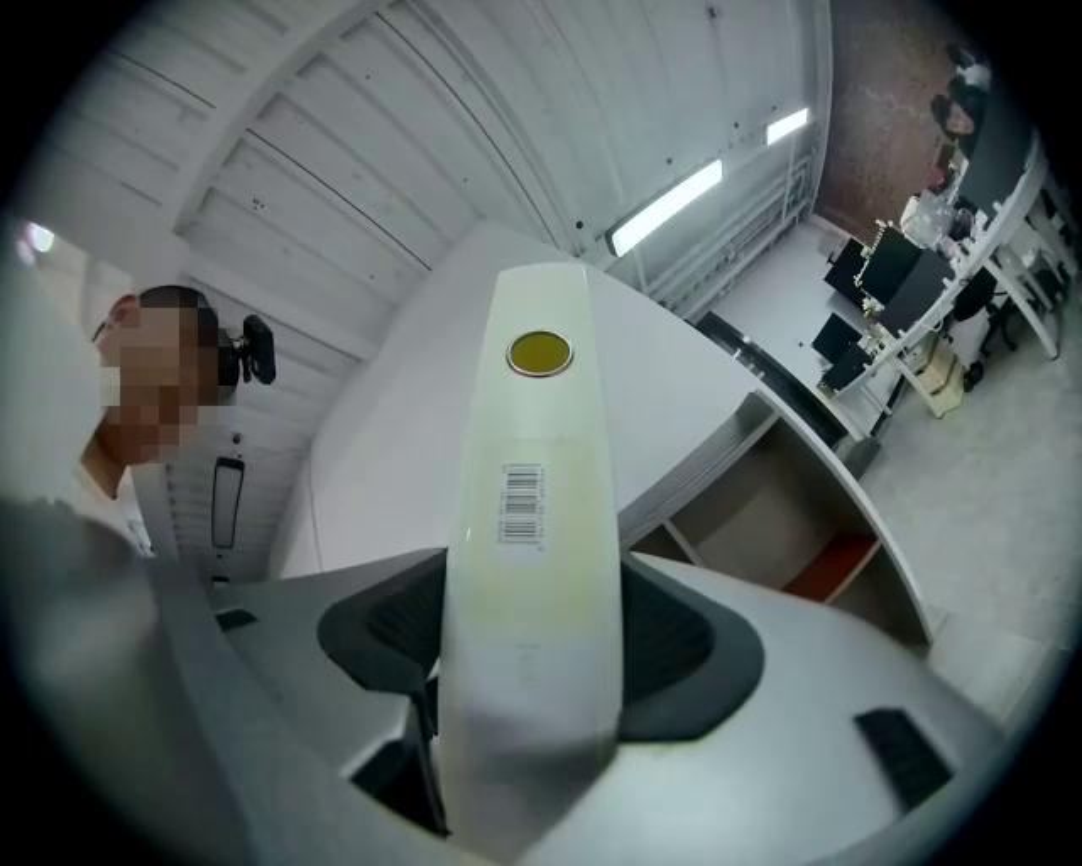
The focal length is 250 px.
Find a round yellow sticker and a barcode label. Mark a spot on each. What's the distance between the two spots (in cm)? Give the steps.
Round yellow sticker: pixel (541, 352), depth ≈ 11.0 cm
Barcode label: pixel (523, 503), depth ≈ 8.9 cm
Difference across the image ≈ 6.0 cm
Depth difference = 11.0 - 8.9 = 2.1 cm
Straight-line distance = √(difference across the image² + depth difference²) = √(6.0² + 2.1²) = 6.4 cm
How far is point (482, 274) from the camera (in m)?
1.028
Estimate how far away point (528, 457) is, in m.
0.096
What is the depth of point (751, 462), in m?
0.422
